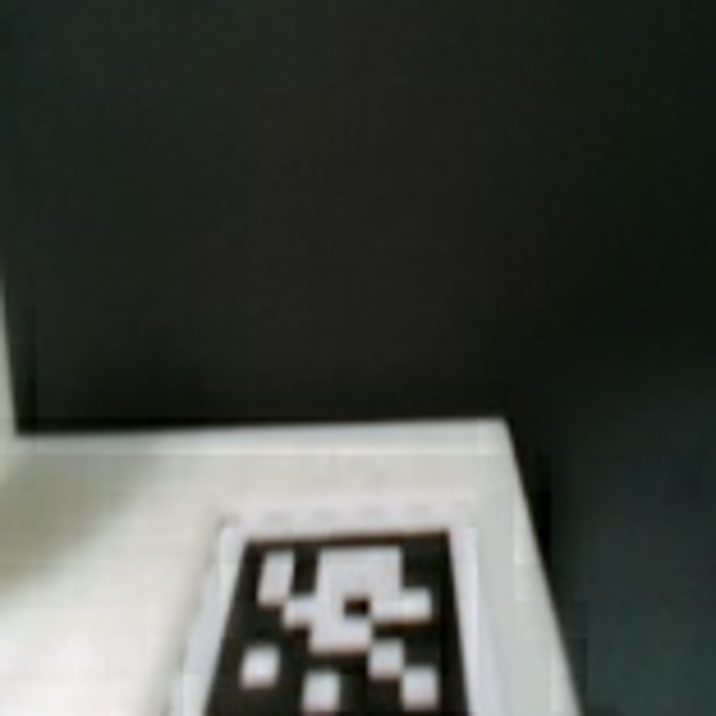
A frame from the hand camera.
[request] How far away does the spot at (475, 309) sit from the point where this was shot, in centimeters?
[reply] 9.0 centimeters
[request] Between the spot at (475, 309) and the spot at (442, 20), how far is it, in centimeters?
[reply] 2.0 centimeters
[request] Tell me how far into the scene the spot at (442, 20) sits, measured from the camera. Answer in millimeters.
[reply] 85 millimeters
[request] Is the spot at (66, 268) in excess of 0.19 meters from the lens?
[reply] no
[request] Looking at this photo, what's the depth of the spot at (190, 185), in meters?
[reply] 0.090 meters
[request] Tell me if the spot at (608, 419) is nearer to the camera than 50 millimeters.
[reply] no
